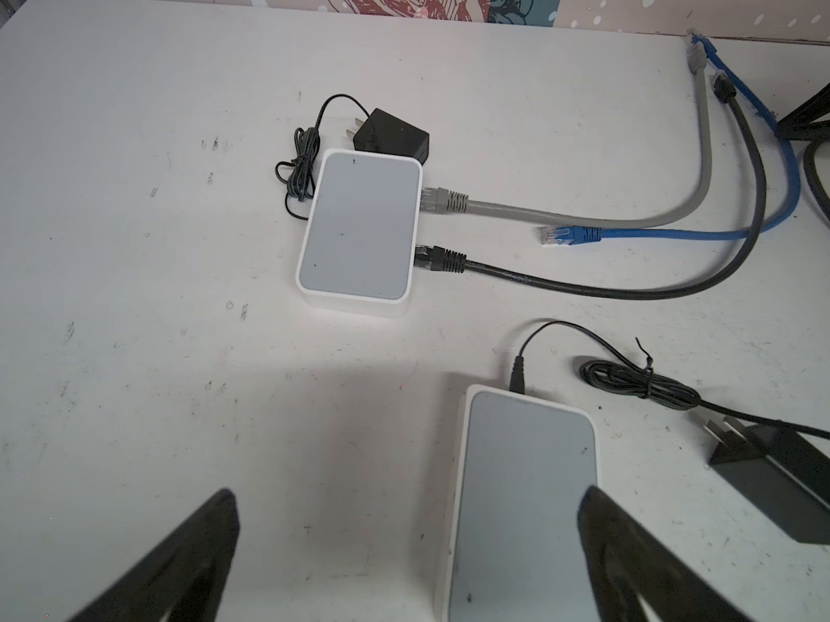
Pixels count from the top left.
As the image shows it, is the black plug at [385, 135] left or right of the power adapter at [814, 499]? left
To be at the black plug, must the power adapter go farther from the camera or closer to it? farther
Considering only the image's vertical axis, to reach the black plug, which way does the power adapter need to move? up
